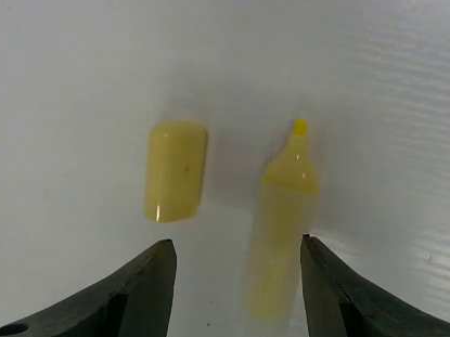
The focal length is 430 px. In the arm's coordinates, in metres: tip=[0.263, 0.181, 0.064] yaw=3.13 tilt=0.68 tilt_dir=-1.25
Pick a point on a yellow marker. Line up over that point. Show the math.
Yellow marker: at (287, 198)
Spot straight below the gripper: (259, 220)
Error right in the picture ≈ 0.013 m
Error up in the picture ≈ 0.011 m
Picture right, in the arm's axes = (cos(yaw), sin(yaw)) = (cos(3.13), sin(3.13)) = (-1.000, 0.012)
Picture up, in the arm's axes = (-sin(yaw), cos(yaw)) = (-0.012, -1.000)
Move = error right * picture right + error up * picture up = 0.013 * (-1.000, 0.012) + 0.011 * (-0.012, -1.000) = (-0.013, -0.011) m
Goal = tip + move = (0.263, 0.181) + (-0.013, -0.011) = (0.250, 0.170) m
Length of the move = sqrt((-0.013)^2 + (-0.011)^2) = 0.017 m
Lined up already (within 0.02 m)? 0.017 < 0.02, so yes
